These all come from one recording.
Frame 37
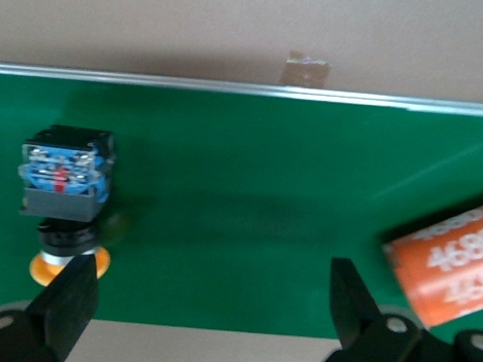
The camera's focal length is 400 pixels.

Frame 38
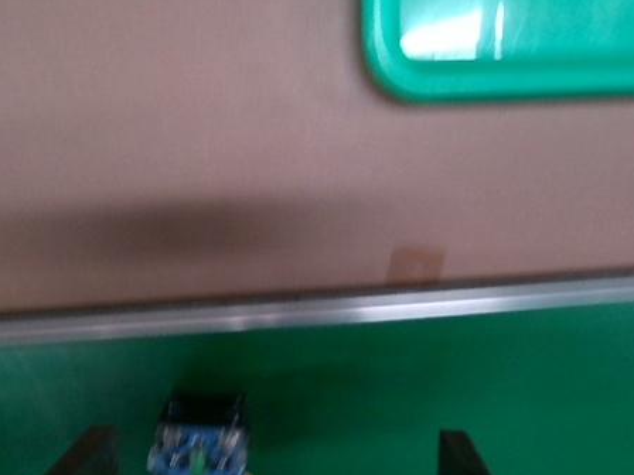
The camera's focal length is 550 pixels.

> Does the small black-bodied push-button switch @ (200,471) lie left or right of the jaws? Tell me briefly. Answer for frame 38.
Left for the small black-bodied push-button switch @ (200,471).
